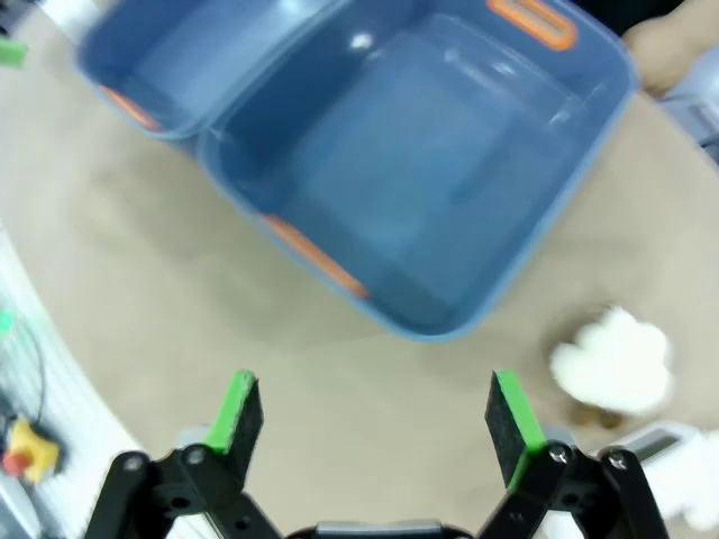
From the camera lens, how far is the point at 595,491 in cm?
8.4

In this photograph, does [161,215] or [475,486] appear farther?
[161,215]

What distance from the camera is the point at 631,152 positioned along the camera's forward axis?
1.023 ft

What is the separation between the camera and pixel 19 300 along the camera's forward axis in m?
0.53

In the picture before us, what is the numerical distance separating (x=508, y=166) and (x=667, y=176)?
0.17 metres

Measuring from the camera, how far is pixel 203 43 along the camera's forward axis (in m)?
0.37

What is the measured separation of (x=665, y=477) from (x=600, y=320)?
0.457ft

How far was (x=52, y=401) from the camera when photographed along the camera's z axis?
0.50 m

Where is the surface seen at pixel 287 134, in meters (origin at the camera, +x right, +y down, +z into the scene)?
(-0.061, -0.119, 0.319)

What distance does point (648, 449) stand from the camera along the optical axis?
231 millimetres

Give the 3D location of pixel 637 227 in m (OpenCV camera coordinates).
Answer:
(0.245, -0.045, 0.300)

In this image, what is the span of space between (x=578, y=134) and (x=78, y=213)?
500mm

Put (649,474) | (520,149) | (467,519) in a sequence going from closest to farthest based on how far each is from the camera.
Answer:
(649,474), (467,519), (520,149)

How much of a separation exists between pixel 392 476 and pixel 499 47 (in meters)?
0.39

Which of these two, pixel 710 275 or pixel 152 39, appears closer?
pixel 710 275

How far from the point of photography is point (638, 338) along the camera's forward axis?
0.25 meters

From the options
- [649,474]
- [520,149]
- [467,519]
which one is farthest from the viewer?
[520,149]

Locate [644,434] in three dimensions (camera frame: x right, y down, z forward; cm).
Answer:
(23.7, 13.1, 26.3)

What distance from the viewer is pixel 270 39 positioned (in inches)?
14.12

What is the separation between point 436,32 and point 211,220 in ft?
0.91

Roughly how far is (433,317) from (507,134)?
0.555ft

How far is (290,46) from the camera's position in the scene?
245mm

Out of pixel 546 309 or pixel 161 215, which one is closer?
pixel 546 309
